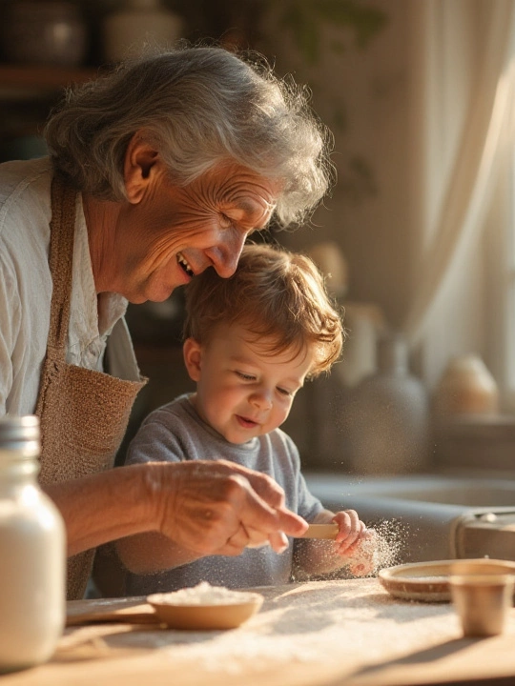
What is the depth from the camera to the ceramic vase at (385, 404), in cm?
302.3
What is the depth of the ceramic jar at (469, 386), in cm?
309.0
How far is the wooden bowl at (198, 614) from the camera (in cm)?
108.6
